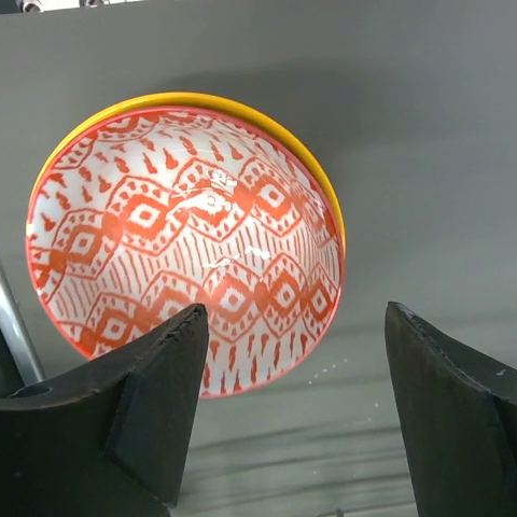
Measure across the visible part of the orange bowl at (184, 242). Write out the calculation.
True size ~ 11.3 cm
Opposite edges: (34, 186), (340, 291)
Size in the image = sqrt((340 - 34)**2 + (291 - 186)**2) = 324 px
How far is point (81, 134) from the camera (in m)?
0.134
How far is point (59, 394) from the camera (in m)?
0.071
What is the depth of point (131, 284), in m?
0.193
